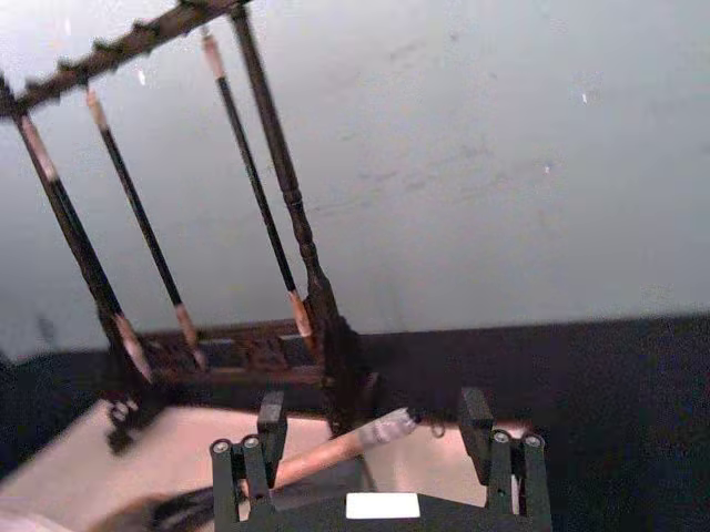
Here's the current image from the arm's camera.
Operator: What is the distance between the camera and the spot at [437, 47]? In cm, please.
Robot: About 38.6 cm.
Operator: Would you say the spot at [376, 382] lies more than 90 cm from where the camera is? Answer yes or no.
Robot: No.
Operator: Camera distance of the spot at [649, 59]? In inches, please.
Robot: About 13.2 in.
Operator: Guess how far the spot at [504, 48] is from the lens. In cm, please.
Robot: About 36.7 cm.
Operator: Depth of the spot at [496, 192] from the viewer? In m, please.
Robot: About 0.416 m.
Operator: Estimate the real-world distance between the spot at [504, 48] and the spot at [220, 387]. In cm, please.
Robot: About 44.9 cm.
